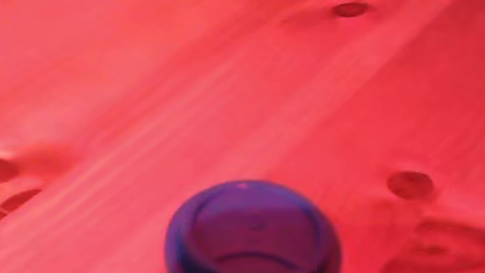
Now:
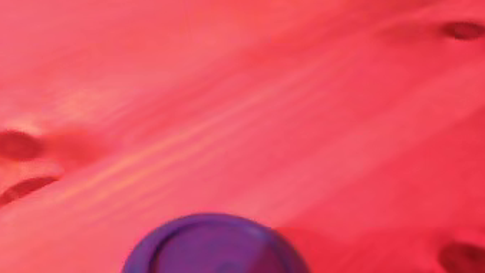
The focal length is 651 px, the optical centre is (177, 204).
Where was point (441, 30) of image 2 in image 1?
[331, 13]
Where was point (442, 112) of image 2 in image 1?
[353, 75]
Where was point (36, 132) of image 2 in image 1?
[8, 155]
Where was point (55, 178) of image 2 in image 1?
[38, 190]
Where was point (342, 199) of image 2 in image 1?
[294, 157]
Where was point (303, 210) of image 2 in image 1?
[265, 172]
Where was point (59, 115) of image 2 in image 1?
[24, 137]
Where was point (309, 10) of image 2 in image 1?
[217, 15]
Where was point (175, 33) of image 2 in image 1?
[107, 52]
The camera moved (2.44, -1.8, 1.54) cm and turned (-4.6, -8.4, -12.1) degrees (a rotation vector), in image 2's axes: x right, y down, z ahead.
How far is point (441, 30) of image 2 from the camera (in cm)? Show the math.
Match in image 1: (331, 13)
Lens distortion: small
Without the rotation = (331, 13) rotated by (4.6, 8.4, 12.1) degrees = (487, -6)
Disparity in x = 487 - 441 = 46 px
Pixels from centre = 487 - 177 = 310 px
Depth = (focal length * move right - pixels from centre * move ahead) / disparity = (651 * 2.44 - 310 * 1.54) / 46 = (1588.44 - 477.4) / 46 = 1111.04 / 46 = 24.2 cm
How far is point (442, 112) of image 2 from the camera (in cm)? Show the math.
Match in image 1: (353, 75)
Lens distortion: small
Without the rotation = (353, 75) rotated by (4.6, 8.4, 12.1) degrees = (495, 65)
Disparity in x = 495 - 442 = 53 px
Pixels from centre = 495 - 177 = 318 px
Depth = (focal length * move right - pixels from centre * move ahead) / disparity = (651 * 2.44 - 318 * 1.54) / 53 = (1588.44 - 489.72) / 53 = 1098.72 / 53 = 20.7 cm
